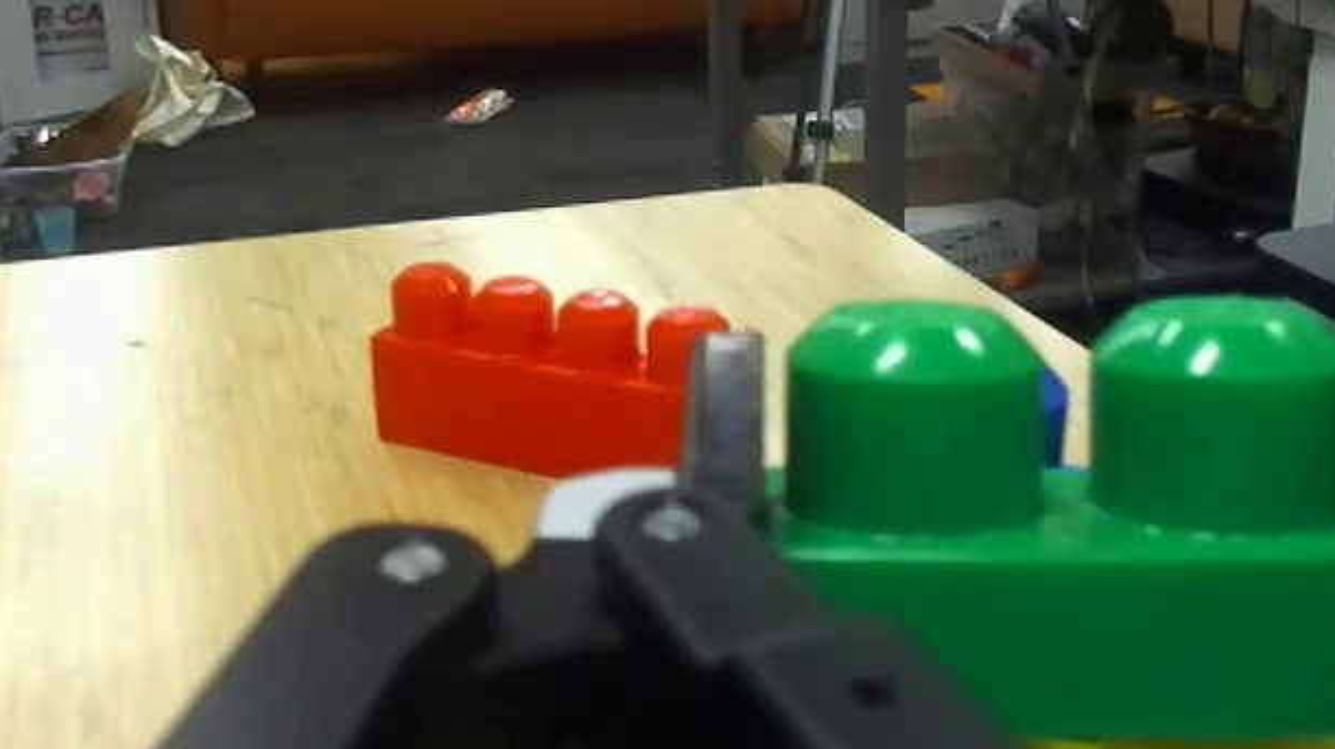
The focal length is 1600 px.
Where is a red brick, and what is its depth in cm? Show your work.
Pixel: (525, 396)
Edges: (526, 472), (554, 297)
Size in the image = √((554 − 526)² + (472 − 297)²) = 177 px
Physical size ≈ 5.8 cm
Distance = focal length × physical size ÷ size in the image = 1600 × 5.8 ÷ 177 = 52.4 cm
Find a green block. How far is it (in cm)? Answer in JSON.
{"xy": [1104, 636], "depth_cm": 14.6}
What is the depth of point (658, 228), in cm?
79.0
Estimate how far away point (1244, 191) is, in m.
3.254
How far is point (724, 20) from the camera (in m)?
3.664
